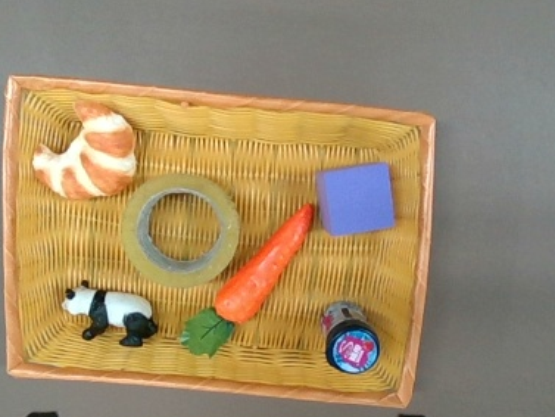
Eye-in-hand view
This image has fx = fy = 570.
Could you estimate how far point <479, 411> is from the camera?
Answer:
~622 mm
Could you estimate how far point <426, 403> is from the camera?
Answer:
~619 mm
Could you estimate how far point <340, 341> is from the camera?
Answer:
~517 mm
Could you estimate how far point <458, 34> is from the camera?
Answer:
~589 mm
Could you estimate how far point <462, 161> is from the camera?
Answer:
~599 mm
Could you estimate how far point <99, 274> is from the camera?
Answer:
~590 mm
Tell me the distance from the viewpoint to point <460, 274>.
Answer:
~609 mm
